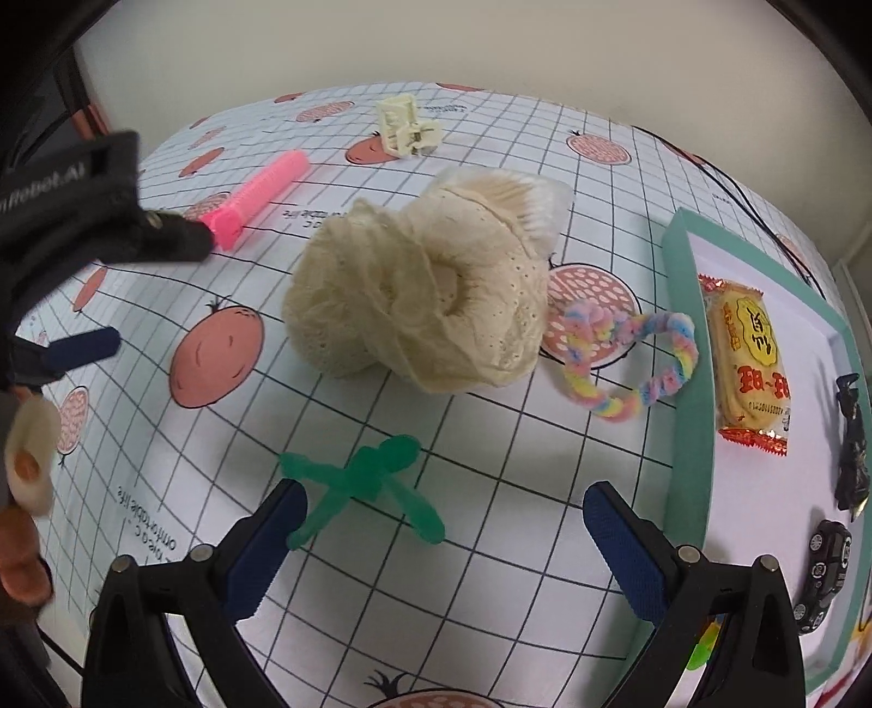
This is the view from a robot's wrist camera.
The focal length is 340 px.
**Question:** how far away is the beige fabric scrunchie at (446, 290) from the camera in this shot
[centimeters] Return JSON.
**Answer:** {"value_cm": 13.3}

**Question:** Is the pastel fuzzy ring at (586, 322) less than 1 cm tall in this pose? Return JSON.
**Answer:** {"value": false}

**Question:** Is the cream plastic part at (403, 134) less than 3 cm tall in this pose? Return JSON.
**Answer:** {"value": false}

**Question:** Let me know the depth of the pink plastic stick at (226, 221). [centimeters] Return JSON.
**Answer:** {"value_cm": 17.6}

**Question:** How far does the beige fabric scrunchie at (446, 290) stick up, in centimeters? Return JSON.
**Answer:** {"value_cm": 5.1}

